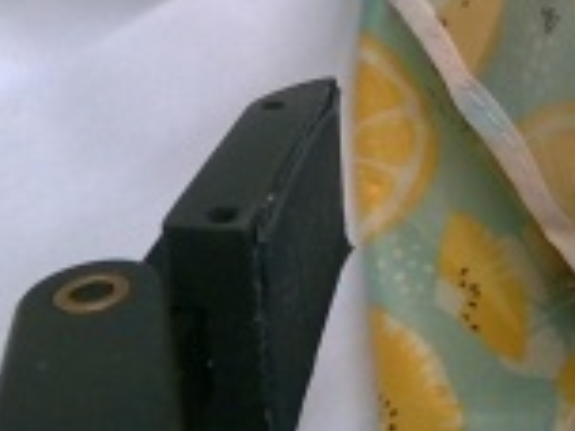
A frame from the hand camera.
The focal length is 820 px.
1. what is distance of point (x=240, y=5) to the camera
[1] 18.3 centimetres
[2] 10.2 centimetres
[1]
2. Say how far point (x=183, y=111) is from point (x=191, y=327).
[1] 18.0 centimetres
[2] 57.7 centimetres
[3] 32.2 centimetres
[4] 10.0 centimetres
[4]
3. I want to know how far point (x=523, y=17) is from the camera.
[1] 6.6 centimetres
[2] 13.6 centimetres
[2]
